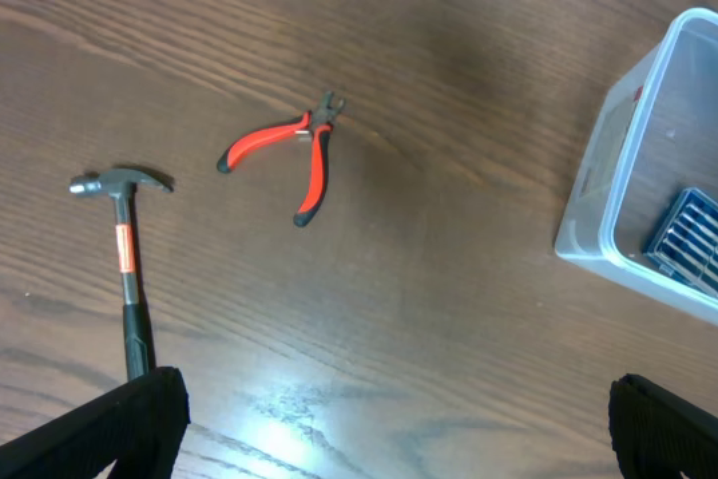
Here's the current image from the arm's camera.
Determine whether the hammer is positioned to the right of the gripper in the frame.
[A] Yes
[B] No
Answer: [B]
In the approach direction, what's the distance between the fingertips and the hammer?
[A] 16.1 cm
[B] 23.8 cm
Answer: [B]
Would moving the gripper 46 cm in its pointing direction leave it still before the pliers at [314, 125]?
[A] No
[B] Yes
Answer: [A]
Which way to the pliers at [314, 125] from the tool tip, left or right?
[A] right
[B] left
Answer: [B]
